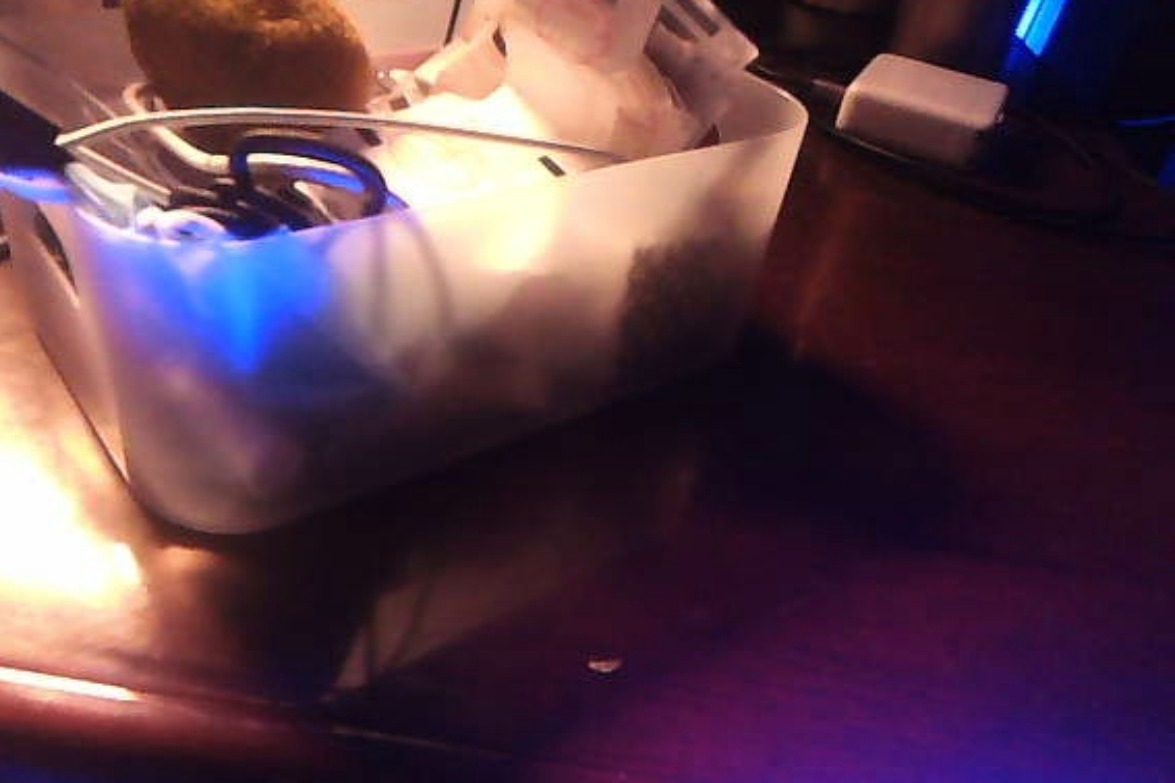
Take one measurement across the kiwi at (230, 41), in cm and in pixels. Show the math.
Physical size ~ 6.3 cm
Edge pixels: (129, 41), (363, 41)
Apparent size = 363 - 129 = 234 px
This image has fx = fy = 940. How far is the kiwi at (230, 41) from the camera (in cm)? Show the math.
Depth = focal length * physical size / apparent size = 940 * 6.3 / 234 = 25.3 cm
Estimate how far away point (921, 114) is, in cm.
48.8
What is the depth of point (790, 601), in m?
0.25
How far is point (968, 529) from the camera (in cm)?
28.2
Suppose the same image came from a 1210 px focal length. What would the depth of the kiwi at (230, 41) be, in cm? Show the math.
Depth = focal length * physical size / apparent size = 1210 * 6.3 / 234 = 32.6 cm
